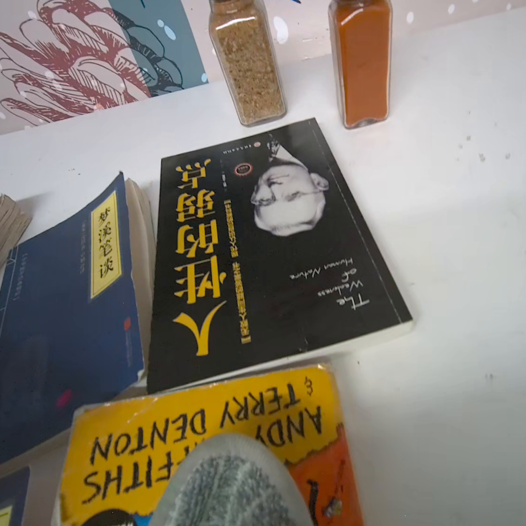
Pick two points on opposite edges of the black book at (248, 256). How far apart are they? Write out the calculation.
True size: about 14.8 cm
Opposite edges: (155, 281), (366, 225)
Size in pixels = sqrt((366 - 155)^2 + (281 - 225)^2) = 218 px
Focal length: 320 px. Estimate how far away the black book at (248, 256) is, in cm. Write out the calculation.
Depth = focal length * true size / size in pixels = 320 * 14.8 / 218 = 21.7 cm
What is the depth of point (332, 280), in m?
0.194
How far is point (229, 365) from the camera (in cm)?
17.5
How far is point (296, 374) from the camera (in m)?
0.160
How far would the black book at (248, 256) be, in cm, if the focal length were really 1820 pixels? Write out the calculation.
Depth = focal length * true size / size in pixels = 1820 * 14.8 / 218 = 123.6 cm
